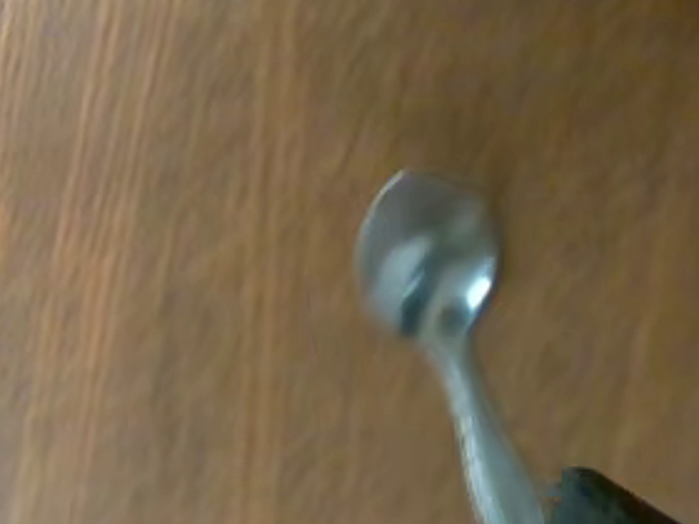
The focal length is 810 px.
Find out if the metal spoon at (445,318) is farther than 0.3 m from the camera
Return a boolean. false
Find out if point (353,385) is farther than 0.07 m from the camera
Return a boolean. true
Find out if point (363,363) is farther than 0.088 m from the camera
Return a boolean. true
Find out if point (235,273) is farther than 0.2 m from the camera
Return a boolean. false
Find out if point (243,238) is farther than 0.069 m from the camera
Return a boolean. true
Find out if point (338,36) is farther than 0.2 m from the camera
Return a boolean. false
